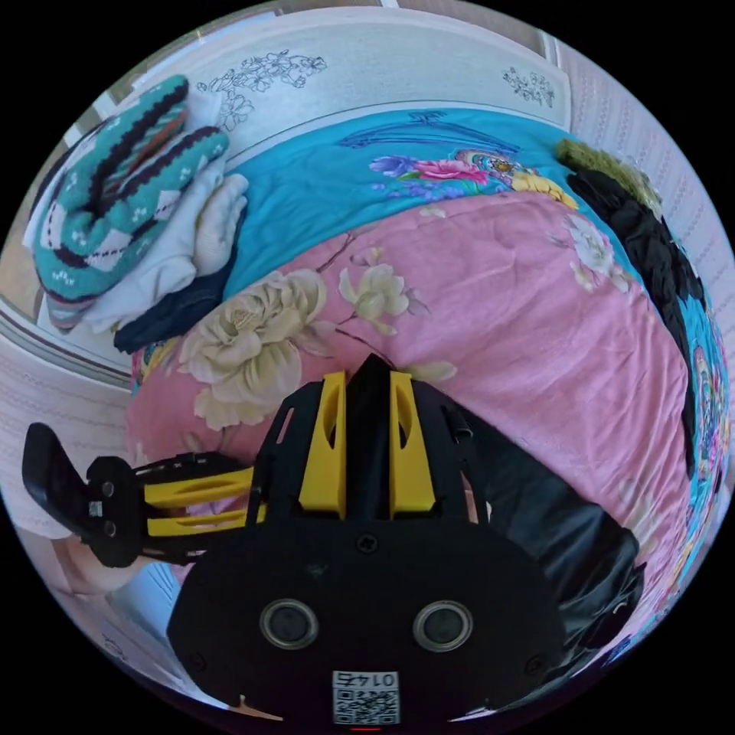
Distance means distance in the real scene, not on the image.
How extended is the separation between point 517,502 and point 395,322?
17.4cm

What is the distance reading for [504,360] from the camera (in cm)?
14.8

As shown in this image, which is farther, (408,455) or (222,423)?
(222,423)

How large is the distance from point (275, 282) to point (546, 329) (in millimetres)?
278

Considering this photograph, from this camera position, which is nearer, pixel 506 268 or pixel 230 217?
pixel 506 268

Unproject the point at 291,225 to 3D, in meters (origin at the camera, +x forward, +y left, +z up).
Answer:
(0.248, 0.109, 0.212)

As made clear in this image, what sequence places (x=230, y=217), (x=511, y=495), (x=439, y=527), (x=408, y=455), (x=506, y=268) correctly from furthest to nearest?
(x=230, y=217) > (x=506, y=268) > (x=511, y=495) > (x=408, y=455) > (x=439, y=527)

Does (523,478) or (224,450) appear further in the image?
(224,450)

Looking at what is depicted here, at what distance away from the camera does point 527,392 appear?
0.139 metres

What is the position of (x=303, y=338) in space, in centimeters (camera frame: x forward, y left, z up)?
(19.1, 6.0, 3.4)

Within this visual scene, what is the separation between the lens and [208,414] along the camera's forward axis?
178mm

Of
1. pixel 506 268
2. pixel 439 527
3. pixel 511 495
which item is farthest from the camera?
pixel 506 268

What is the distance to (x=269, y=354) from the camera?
191mm

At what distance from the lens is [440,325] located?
165 millimetres

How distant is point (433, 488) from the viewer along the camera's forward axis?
0.203 feet

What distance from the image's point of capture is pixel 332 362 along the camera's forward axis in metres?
0.180

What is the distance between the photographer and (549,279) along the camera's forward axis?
0.157m

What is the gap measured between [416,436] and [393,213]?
0.870 feet

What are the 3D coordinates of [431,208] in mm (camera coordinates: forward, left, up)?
(210, -77, 205)

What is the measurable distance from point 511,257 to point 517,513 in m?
0.231

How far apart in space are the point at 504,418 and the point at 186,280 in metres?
0.358

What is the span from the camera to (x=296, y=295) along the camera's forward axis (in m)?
0.205

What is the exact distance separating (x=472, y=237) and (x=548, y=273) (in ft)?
0.292
